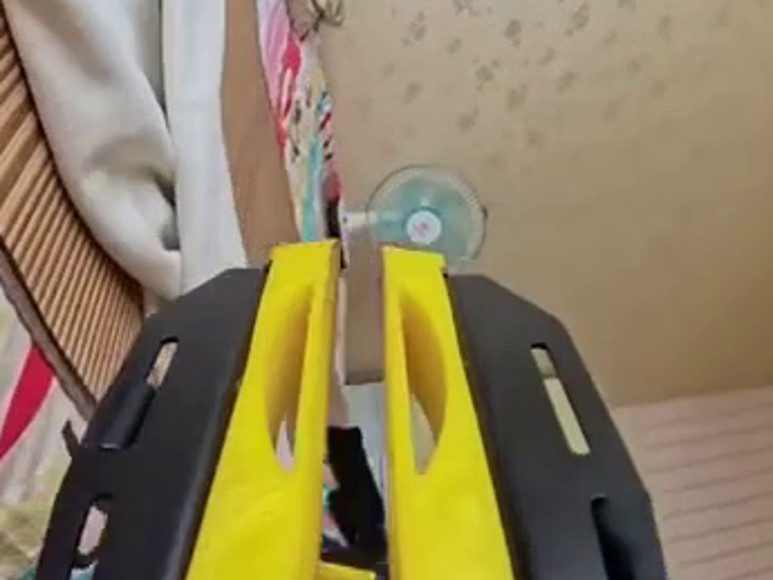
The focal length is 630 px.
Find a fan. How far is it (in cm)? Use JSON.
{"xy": [422, 209], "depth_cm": 206.2}
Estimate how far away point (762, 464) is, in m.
2.997
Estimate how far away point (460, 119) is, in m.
2.183
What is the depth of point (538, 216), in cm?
247.8
